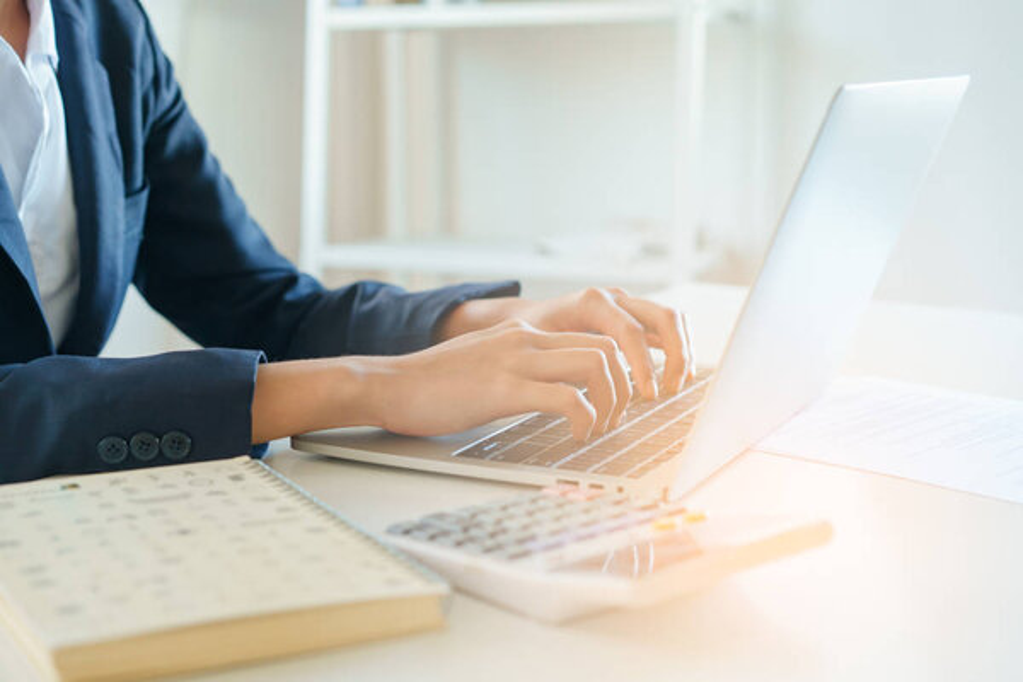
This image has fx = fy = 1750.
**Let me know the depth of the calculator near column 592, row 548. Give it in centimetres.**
68.0 centimetres.

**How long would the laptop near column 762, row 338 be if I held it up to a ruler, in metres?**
0.295 metres.

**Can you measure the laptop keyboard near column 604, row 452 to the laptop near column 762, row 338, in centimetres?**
10.2 centimetres.

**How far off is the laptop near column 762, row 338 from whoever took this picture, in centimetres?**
80.3 centimetres.

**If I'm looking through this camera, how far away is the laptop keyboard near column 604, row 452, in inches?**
33.6 inches.

